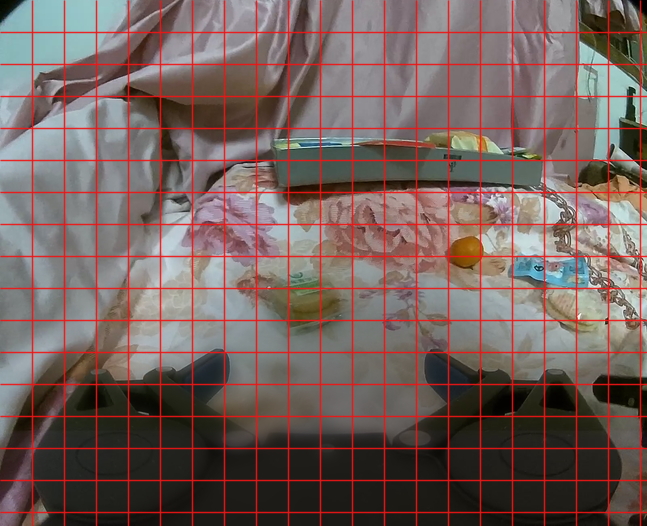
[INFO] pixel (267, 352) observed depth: 20 cm.
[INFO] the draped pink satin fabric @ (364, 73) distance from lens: 50 cm.
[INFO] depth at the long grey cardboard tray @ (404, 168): 28 cm.
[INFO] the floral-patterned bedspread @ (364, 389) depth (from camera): 18 cm.
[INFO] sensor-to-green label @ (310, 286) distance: 24 cm.
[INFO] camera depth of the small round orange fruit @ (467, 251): 28 cm.
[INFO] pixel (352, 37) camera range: 47 cm.
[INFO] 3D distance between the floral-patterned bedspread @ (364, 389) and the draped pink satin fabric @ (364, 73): 58 cm.
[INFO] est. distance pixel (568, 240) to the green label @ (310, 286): 38 cm.
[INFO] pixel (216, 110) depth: 36 cm.
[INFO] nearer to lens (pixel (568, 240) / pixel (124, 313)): Pixel (124, 313).
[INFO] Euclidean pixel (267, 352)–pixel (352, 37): 62 cm.
